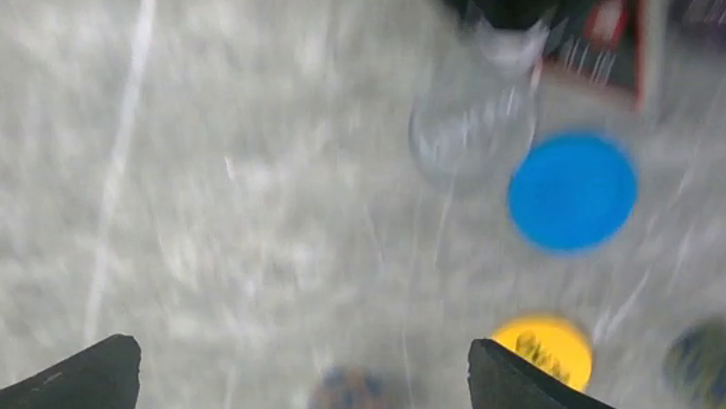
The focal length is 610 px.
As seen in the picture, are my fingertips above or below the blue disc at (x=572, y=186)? Below.
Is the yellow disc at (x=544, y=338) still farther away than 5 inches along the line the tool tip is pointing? No.
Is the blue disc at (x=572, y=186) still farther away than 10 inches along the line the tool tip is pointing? No.
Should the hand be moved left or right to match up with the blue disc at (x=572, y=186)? Right.
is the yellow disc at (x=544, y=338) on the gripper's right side Yes.
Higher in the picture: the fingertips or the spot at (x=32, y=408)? The fingertips.
